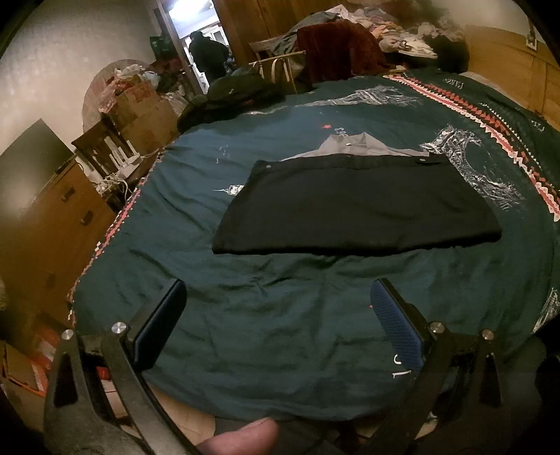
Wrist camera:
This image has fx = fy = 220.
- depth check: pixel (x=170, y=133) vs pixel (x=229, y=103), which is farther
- Pixel (x=170, y=133).
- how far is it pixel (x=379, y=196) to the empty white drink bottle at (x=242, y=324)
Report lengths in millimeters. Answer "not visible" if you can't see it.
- not visible
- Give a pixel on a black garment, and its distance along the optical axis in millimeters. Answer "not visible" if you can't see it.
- (x=354, y=207), 360 mm
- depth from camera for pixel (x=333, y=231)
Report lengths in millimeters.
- 334 mm.
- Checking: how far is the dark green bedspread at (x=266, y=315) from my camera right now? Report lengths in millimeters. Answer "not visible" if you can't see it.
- 278 mm.
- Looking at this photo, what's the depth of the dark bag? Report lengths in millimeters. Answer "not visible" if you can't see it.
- 891 mm.
